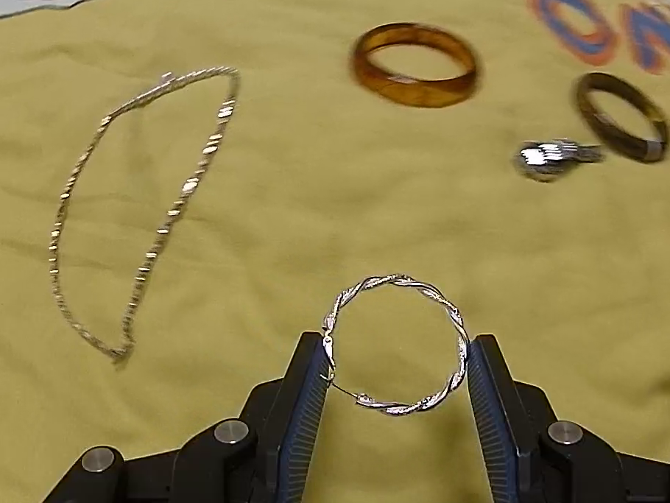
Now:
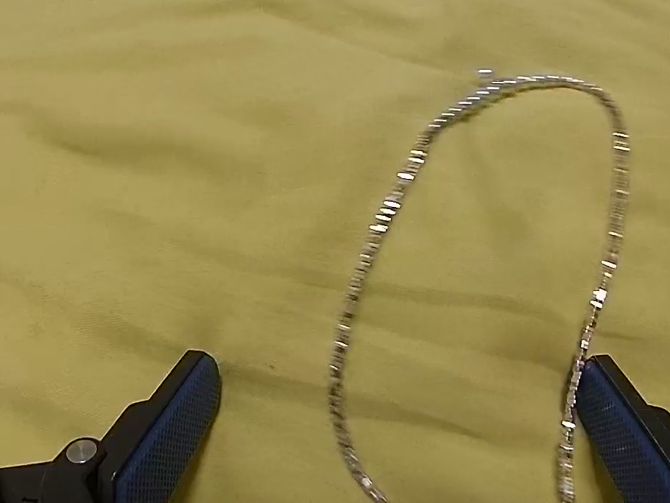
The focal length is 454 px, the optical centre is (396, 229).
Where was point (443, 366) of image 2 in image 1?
[93, 234]
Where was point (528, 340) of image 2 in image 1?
[136, 219]
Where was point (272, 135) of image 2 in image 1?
[47, 130]
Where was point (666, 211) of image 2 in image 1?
[254, 142]
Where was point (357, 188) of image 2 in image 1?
[77, 152]
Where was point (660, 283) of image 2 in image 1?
[231, 185]
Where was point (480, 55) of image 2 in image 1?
[169, 64]
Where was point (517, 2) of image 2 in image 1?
[217, 20]
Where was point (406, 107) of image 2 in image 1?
[113, 105]
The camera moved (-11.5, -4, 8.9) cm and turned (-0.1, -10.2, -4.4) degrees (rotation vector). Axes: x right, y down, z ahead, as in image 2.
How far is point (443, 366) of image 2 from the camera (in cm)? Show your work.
In image 1: (93, 234)
Lens distortion: too large to triangulate
Depth by eye ≈ 10.5 cm
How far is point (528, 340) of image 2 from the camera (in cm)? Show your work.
In image 1: (136, 219)
Lens distortion: too large to triangulate
Depth by eye ≈ 10.8 cm
